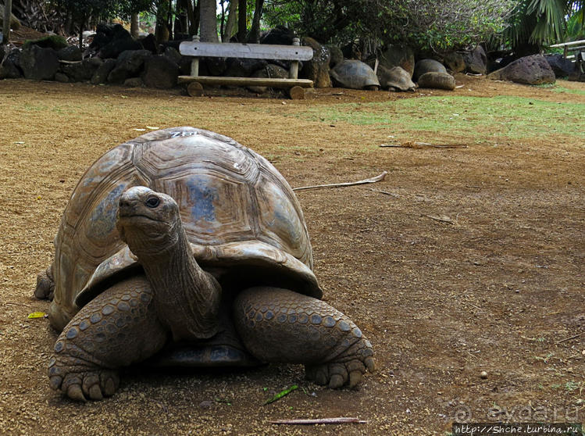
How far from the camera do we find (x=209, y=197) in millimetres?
2010

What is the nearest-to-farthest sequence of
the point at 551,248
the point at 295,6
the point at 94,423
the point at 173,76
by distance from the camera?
1. the point at 94,423
2. the point at 551,248
3. the point at 173,76
4. the point at 295,6

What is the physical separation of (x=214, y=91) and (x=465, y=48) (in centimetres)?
653

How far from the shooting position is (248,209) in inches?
81.2

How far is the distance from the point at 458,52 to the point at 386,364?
1400 centimetres

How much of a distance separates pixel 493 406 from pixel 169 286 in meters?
0.99

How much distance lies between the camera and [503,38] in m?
16.9

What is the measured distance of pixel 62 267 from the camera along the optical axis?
2180 mm

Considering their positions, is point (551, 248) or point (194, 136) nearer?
point (194, 136)

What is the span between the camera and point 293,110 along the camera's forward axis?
30.5 feet

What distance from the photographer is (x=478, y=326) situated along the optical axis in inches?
95.3

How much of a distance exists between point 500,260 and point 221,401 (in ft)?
6.15

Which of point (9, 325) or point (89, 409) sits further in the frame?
point (9, 325)

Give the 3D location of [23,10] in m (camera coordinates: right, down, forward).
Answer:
(-7.58, -5.85, 17.61)

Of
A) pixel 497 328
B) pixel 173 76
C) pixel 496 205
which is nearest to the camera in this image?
pixel 497 328

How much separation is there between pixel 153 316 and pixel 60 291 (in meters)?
0.53

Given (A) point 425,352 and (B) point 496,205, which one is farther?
(B) point 496,205

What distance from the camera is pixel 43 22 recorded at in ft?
58.1

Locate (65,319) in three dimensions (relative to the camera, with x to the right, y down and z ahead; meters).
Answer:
(-0.78, 0.35, 2.14)

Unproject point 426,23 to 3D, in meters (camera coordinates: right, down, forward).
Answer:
(2.72, -3.95, 12.66)

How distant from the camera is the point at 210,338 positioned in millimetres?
1932

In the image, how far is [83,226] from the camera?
6.92ft

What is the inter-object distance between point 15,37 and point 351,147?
40.4ft
